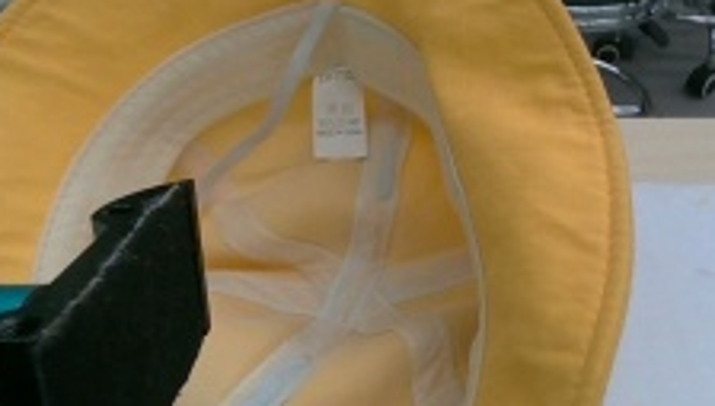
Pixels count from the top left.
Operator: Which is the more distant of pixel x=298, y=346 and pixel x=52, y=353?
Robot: Pixel x=298, y=346
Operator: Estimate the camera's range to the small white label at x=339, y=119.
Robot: Approx. 25.1 cm
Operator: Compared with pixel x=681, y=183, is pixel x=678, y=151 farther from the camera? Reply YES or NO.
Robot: YES
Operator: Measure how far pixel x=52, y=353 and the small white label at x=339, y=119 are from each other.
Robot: Approx. 19.1 cm
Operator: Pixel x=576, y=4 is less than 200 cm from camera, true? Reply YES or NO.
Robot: YES
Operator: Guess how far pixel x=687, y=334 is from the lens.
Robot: Approx. 22.5 cm
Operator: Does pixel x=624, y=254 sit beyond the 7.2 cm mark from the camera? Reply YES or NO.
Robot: YES
